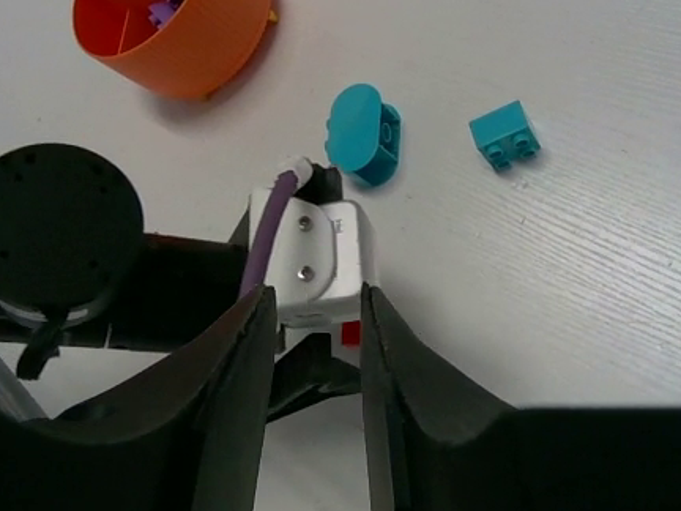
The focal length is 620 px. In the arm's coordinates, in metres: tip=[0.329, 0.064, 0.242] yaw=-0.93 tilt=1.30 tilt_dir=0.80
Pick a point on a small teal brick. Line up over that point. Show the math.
Small teal brick: pixel (506, 141)
Going straight down, the gripper lands at: (532, 394)
Gap right in the image ≈ 0.006 m, after correcting for the viewing angle (in raw pixels, the point is left of the landing spot)
Gap up in the image ≈ 0.139 m
Image right, in the arm's axes = (cos(yaw), sin(yaw)) = (cos(-0.93), sin(-0.93)) = (0.598, -0.802)
Image up, in the arm's axes = (-sin(yaw), cos(yaw)) = (0.802, 0.598)
Move = gap right * image right + gap up * image up = 0.006 * (0.598, -0.802) + 0.139 * (0.802, 0.598) = (0.115, 0.078) m
Target = tip + move = (0.329, 0.064) + (0.115, 0.078) = (0.444, 0.142) m
Distance to move = sqrt(0.115^2 + 0.078^2) = 0.139 m
Already lined up (within 0.02 m)? 0.139 >= 0.02, so no
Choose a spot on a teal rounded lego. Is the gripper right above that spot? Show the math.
Teal rounded lego: pixel (363, 126)
Going straight down, the gripper lands at: (532, 394)
Gap right in the image ≈ -0.084 m
Gap up in the image ≈ 0.170 m
Image right, in the arm's axes = (cos(yaw), sin(yaw)) = (cos(-0.93), sin(-0.93)) = (0.598, -0.802)
Image up, in the arm's axes = (-sin(yaw), cos(yaw)) = (0.802, 0.598)
Move = gap right * image right + gap up * image up = -0.084 * (0.598, -0.802) + 0.170 * (0.802, 0.598) = (0.086, 0.169) m
Target = tip + move = (0.329, 0.064) + (0.086, 0.169) = (0.415, 0.233) m
Distance to move = sqrt(0.086^2 + 0.169^2) = 0.190 m
Lined up (within 0.02 m)? 0.190 >= 0.02, so no
